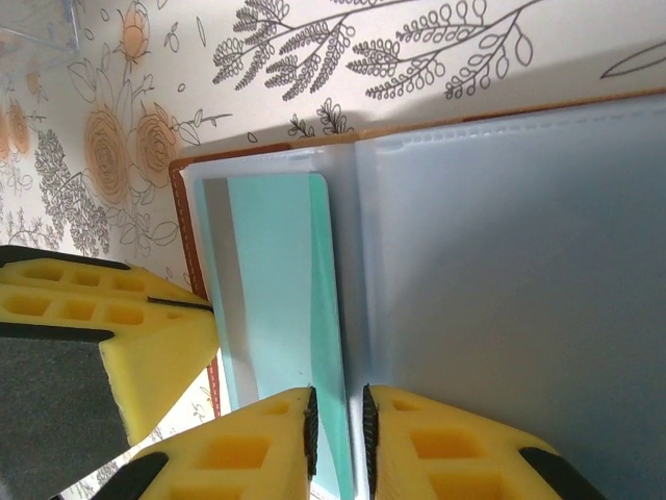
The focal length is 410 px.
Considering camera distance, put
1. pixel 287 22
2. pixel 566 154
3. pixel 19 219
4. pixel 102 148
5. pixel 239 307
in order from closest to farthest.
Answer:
pixel 566 154 → pixel 287 22 → pixel 239 307 → pixel 102 148 → pixel 19 219

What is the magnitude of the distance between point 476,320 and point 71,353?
95mm

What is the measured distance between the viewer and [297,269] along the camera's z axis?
3.87 inches

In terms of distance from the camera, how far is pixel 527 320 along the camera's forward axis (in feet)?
0.237

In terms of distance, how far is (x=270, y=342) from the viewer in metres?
0.113

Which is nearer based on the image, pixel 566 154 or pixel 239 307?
pixel 566 154

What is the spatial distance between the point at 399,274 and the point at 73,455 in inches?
3.95

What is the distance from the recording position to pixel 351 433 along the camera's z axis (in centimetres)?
10.0

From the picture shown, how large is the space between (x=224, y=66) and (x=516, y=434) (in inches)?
4.49

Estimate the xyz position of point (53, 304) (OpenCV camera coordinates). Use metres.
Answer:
(-0.077, 0.015, 0.109)

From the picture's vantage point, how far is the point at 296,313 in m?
0.102

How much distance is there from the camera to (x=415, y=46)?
0.080 metres

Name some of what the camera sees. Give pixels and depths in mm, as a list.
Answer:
- credit card (276, 302): 107 mm

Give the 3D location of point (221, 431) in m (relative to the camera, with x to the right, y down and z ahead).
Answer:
(-0.020, 0.031, 0.070)

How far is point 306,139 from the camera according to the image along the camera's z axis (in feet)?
0.335

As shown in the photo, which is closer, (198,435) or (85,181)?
(198,435)

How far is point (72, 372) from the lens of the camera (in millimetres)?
100
